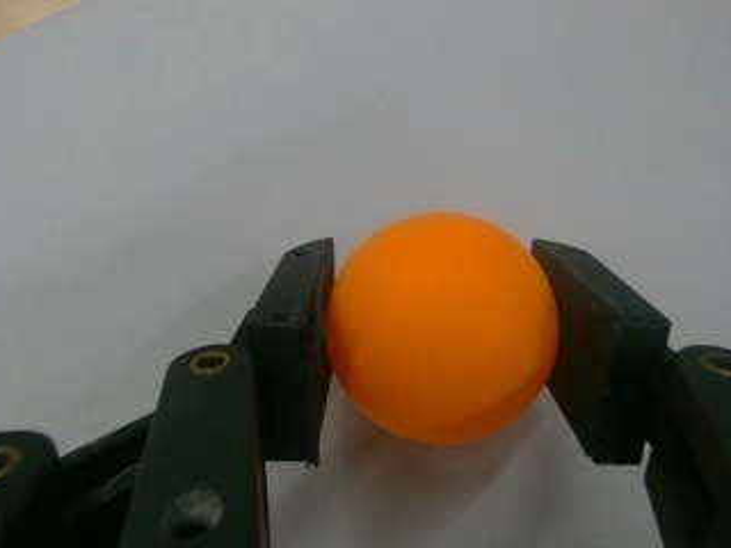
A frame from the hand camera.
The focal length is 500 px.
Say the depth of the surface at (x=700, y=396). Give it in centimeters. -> ~6.0 cm
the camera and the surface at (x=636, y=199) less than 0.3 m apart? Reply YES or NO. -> YES
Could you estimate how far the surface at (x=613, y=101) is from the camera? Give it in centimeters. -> ~15.2 cm
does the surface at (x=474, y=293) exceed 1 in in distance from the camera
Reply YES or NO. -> YES
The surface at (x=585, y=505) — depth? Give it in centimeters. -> ~10.0 cm
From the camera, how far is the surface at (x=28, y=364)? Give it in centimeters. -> ~11.7 cm
